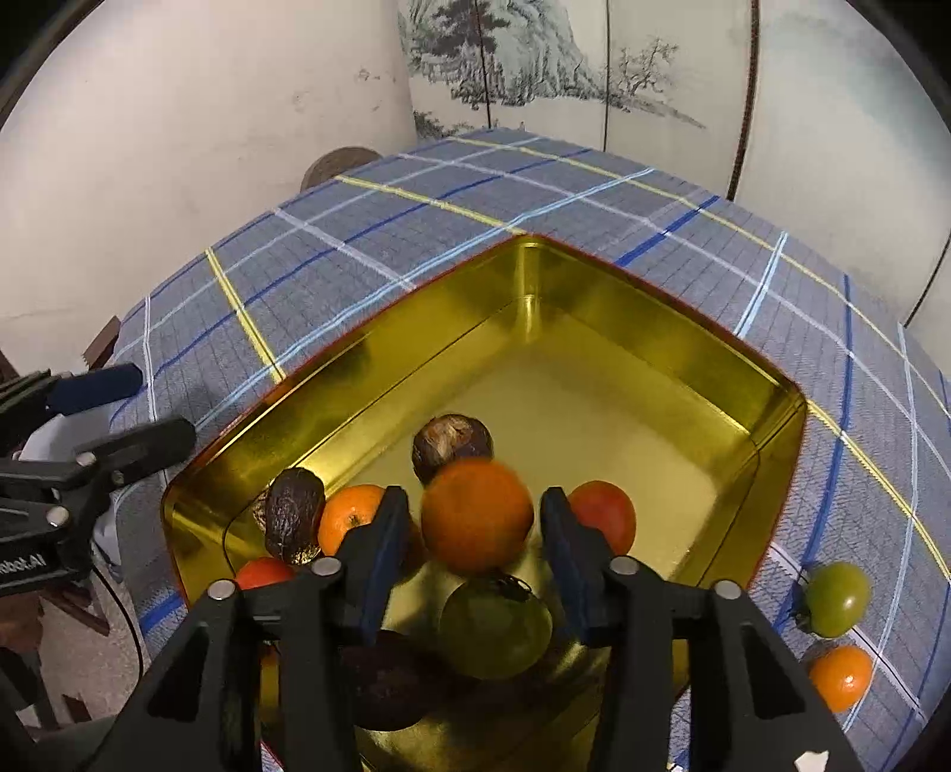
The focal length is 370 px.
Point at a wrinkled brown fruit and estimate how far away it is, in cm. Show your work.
Location: (450, 443)
Endpoints: (411, 459), (486, 428)
Span in the image = sqrt((486 - 411)^2 + (459 - 428)^2) = 81 px
Actual span: about 3.4 cm
Distance from the camera = focal length * actual span / span in the image = 370 * 3.4 / 81 = 15.5 cm
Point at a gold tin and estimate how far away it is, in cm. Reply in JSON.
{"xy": [595, 285], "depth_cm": 18.0}
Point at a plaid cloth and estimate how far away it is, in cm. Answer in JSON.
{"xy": [415, 238], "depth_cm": 29.1}
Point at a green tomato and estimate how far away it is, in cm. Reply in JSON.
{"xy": [495, 630], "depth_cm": 9.5}
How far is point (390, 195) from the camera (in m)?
0.364
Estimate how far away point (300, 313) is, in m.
0.246
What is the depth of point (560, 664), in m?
0.110
